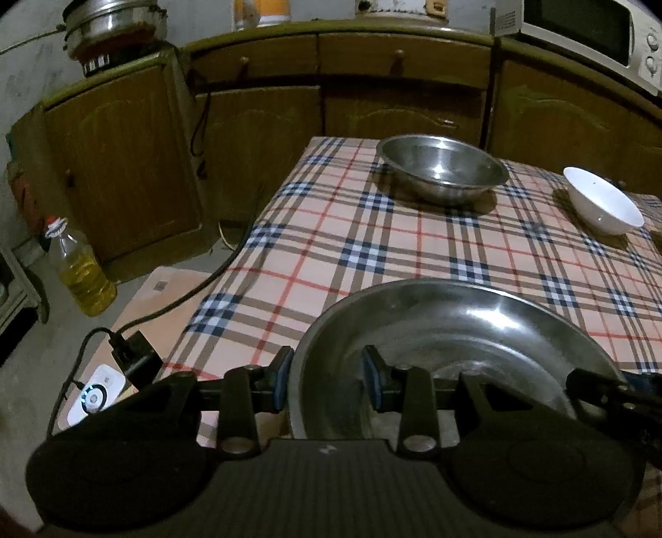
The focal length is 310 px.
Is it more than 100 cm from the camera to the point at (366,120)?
No
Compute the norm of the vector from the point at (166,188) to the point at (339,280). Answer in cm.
79.9 cm
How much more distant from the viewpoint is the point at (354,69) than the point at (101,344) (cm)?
21.0 cm
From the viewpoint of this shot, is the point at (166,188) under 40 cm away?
No
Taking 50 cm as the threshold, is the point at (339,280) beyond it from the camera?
No
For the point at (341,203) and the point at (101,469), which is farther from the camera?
The point at (341,203)
